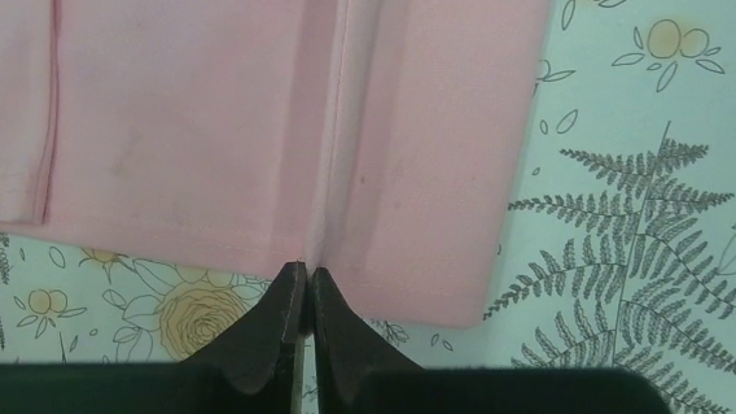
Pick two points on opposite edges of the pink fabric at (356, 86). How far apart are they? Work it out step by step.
Physical size ≈ 17.8 cm
Opposite edges: (57, 32), (524, 117)
Size in pixels = √((524 - 57)² + (117 - 32)²) = 475 px
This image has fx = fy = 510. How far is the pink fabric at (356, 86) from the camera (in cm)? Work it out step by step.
Distance = focal length · physical size / size in pixels = 510 · 17.8 / 475 = 19.1 cm
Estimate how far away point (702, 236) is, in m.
0.180
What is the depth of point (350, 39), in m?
0.177
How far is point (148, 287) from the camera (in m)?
0.205
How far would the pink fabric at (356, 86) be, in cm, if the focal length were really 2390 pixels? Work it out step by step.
Distance = focal length · physical size / size in pixels = 2390 · 17.8 / 475 = 89.6 cm
